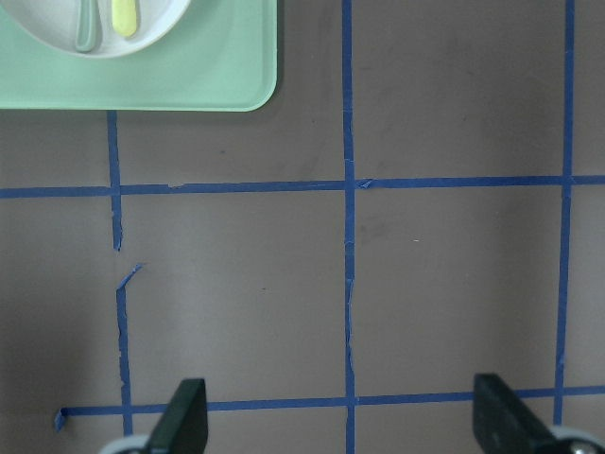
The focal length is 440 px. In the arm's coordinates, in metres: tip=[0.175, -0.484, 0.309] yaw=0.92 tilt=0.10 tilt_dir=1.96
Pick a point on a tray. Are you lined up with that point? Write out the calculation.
Tray: pixel (215, 61)
Where the gripper would land: (304, 276)
Gap right in the picture ≈ -0.086 m
Gap up in the picture ≈ 0.225 m
Picture right, in the arm's axes = (cos(yaw), sin(yaw)) = (cos(0.92), sin(0.92)) = (0.606, 0.796)
Picture up, in the arm's axes = (-sin(yaw), cos(yaw)) = (-0.796, 0.606)
Move = gap right × picture right + gap up × picture up = -0.086 × (0.606, 0.796) + 0.225 × (-0.796, 0.606) = (-0.231, 0.068) m
Goal = tip + move = (0.175, -0.484) + (-0.231, 0.068) = (-0.056, -0.416) m
Length of the move = √((-0.231)² + 0.068²) = 0.241 m
Lined up (within 0.02 m)? 0.241 ≥ 0.02, so no
